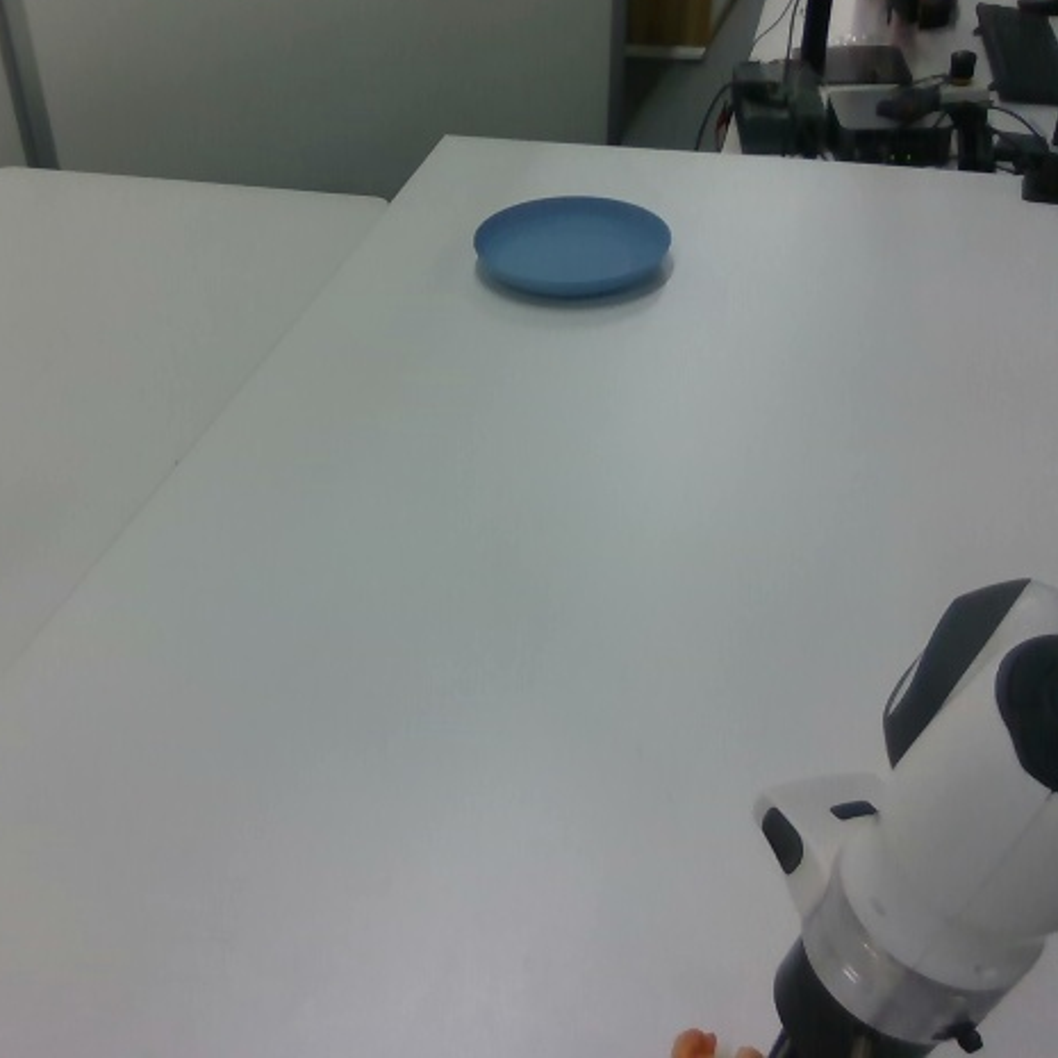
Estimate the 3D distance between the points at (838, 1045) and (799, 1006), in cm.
2.2
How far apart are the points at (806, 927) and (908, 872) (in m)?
0.085
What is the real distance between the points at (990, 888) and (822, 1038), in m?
0.142
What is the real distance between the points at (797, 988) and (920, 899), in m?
0.107
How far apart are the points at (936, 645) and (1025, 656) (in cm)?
7.8
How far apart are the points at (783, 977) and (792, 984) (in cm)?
1.2
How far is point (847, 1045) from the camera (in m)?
0.617
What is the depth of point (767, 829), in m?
0.658
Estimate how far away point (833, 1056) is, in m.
0.625
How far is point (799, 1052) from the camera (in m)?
0.639
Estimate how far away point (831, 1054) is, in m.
0.625
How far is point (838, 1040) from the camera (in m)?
0.619
